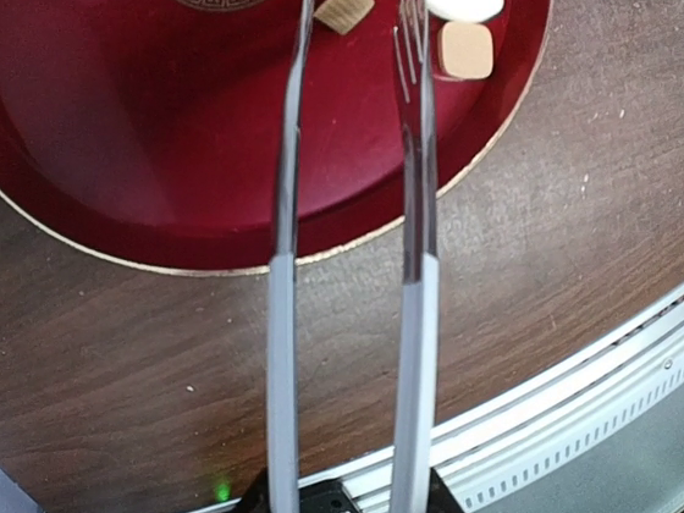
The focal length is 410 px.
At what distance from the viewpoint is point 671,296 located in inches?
10.42

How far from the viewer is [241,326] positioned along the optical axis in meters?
0.21

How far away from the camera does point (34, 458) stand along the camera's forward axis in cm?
22.1

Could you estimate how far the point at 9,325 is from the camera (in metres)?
0.19

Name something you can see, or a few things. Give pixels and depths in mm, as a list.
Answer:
- tan cube [343, 4]: 149 mm

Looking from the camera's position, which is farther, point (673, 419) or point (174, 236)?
point (673, 419)

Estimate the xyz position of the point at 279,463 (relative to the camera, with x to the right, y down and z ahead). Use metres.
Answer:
(-0.011, 0.037, 0.067)

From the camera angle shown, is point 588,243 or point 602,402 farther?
point 602,402

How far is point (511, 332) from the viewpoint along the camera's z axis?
0.798 ft

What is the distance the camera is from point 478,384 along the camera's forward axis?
25.3 centimetres

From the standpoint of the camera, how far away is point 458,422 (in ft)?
0.86

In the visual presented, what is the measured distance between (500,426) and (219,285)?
0.22 meters

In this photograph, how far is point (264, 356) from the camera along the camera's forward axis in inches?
8.65

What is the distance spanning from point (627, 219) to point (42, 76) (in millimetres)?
350

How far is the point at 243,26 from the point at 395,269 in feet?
0.46

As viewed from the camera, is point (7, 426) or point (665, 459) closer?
point (7, 426)

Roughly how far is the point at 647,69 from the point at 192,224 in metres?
0.29

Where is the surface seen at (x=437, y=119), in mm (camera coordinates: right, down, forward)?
(46, -66, 187)
